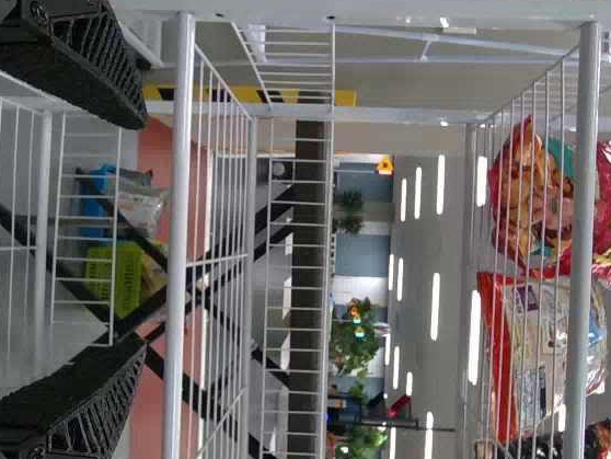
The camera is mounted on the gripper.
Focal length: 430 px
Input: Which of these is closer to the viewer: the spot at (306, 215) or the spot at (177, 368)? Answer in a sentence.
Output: Looking at the spot at (306, 215) and the spot at (177, 368), the camera sits closer to the spot at (177, 368).
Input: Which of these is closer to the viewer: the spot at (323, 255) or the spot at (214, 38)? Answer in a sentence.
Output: Looking at the spot at (323, 255) and the spot at (214, 38), the camera sits closer to the spot at (323, 255).
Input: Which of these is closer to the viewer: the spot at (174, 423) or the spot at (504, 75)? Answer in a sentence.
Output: Looking at the spot at (174, 423) and the spot at (504, 75), the camera sits closer to the spot at (174, 423).
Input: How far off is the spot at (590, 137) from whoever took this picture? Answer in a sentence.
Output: In camera coordinates, the spot at (590, 137) has a depth of 0.233 m.
